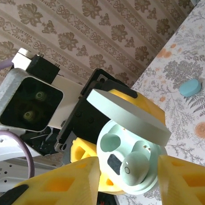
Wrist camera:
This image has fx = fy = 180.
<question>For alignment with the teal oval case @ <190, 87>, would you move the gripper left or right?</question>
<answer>right</answer>
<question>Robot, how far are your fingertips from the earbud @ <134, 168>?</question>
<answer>9mm</answer>
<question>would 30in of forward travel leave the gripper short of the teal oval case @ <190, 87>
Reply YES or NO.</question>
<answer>NO</answer>
